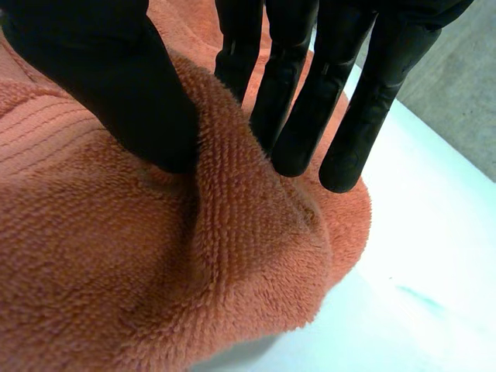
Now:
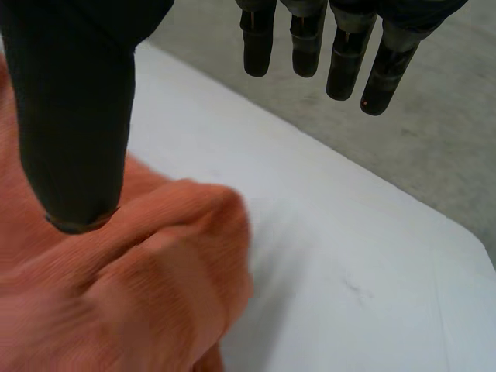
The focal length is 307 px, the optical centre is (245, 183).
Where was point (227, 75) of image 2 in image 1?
[411, 93]
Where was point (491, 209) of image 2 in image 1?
out of view
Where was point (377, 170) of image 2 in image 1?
out of view
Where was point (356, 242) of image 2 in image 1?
out of view
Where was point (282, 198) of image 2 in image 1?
out of view
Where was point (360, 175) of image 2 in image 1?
out of view
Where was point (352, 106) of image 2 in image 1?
out of view
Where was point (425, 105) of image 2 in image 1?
out of view
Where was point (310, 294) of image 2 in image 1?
out of view
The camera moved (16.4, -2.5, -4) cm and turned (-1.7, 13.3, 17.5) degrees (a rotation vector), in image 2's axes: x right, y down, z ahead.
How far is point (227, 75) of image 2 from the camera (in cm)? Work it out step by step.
Same point in image 1: (411, 93)
Lens distortion: small
With the camera's turn undone = (411, 93) rotated by (1.7, -13.3, -17.5) degrees = (298, 58)
Shift in x = 298 - 227 = 71 px
Pixels from centre = 298 - 245 = 53 px
Depth = (focal length * move right - pixels from centre * move ahead) / shift = (307 * 16.4 - 53 * (-4)) / 71 = (5034.8 - (-212)) / 71 = 5246.8 / 71 = 73.9 cm
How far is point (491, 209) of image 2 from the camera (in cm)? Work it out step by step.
Same point in image 1: out of view, so can't triangulate
Depth by eye ~ 59.4 cm
